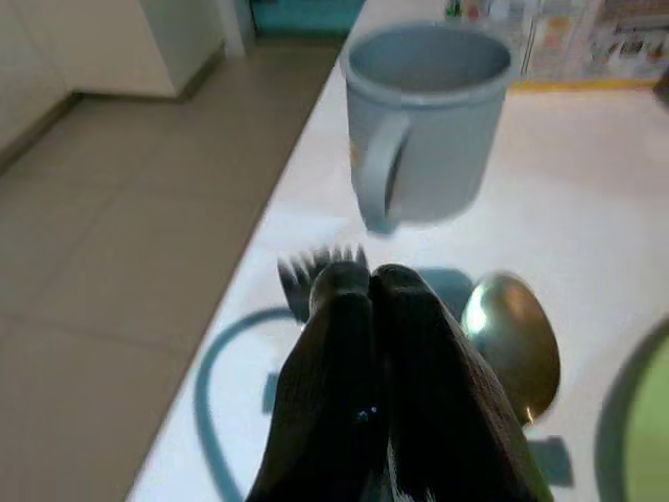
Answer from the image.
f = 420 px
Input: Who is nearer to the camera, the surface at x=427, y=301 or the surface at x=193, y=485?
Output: The surface at x=427, y=301.
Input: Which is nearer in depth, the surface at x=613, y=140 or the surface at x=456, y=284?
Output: The surface at x=456, y=284.
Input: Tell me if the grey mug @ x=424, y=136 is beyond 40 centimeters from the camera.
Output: No.
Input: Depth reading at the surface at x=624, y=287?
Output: 20.2 centimeters.
